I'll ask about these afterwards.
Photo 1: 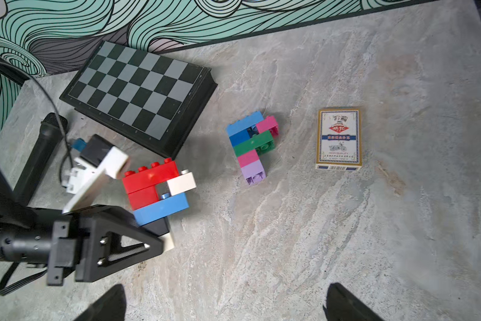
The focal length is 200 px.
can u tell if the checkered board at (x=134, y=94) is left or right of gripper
Left.
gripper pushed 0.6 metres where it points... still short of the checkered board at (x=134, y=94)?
No.
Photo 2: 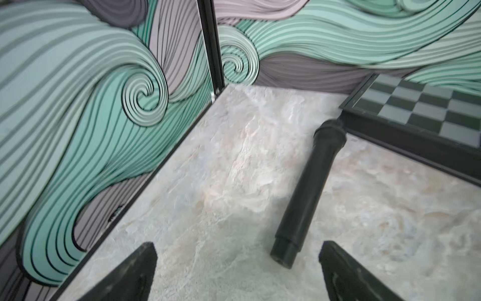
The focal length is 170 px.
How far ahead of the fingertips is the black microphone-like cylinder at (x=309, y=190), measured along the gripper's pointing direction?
0.116 metres.
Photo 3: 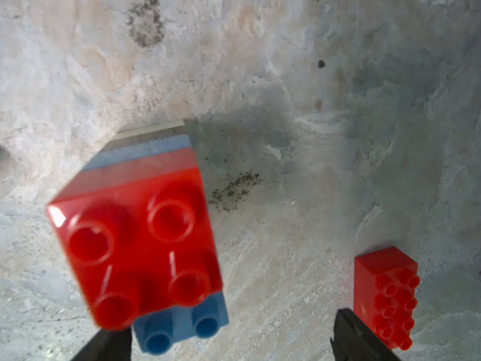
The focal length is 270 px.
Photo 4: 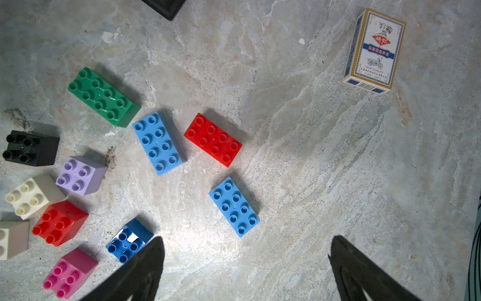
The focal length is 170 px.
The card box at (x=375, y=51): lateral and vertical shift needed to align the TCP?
0.166 metres to the right, 0.095 metres up.
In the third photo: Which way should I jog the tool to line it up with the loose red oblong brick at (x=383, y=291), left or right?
Right.
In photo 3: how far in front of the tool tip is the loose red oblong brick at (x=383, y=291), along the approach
0.052 metres.
